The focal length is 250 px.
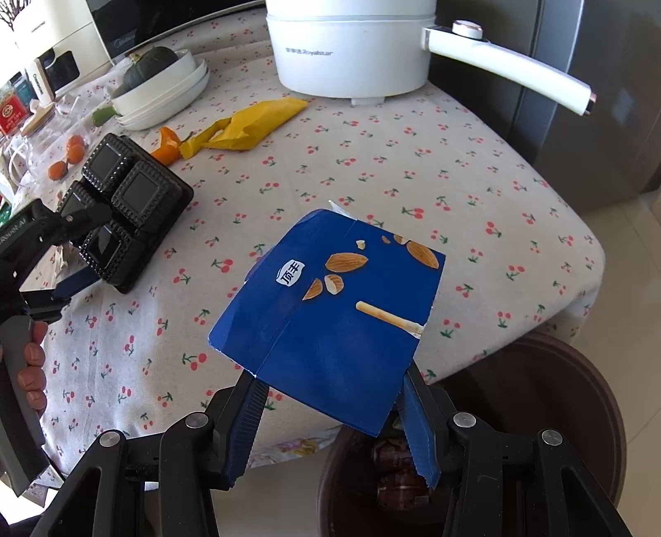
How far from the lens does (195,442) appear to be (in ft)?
0.212

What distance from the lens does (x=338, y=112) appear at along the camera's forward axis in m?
0.319

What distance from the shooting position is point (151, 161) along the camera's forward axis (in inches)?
7.91

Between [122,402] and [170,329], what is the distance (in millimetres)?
76

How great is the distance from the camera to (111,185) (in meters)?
0.191

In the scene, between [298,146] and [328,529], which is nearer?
[328,529]

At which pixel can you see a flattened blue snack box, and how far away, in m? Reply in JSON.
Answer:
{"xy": [330, 305], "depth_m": 0.107}

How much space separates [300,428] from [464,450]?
0.108 m

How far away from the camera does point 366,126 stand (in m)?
0.296

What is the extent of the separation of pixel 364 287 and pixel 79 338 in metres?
0.277

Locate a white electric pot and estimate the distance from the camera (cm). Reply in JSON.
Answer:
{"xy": [351, 46], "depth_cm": 25.5}

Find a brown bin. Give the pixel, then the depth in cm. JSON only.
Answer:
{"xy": [558, 397], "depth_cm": 19.8}

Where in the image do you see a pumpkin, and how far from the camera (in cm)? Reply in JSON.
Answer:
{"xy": [150, 68], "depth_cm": 30.8}

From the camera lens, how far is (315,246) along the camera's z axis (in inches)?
4.79

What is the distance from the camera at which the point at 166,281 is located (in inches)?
8.32

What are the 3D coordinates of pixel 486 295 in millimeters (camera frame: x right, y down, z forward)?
(105, 13, 180)

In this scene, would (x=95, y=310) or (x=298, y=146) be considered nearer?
(x=95, y=310)

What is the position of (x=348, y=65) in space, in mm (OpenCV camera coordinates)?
(20, -243, 278)

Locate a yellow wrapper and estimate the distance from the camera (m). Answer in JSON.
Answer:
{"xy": [256, 124], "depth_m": 0.283}

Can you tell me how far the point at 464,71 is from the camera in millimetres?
402

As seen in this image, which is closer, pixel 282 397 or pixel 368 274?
pixel 368 274

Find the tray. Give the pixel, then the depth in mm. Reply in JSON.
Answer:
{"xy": [136, 194], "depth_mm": 195}

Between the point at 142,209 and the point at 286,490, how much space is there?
451mm
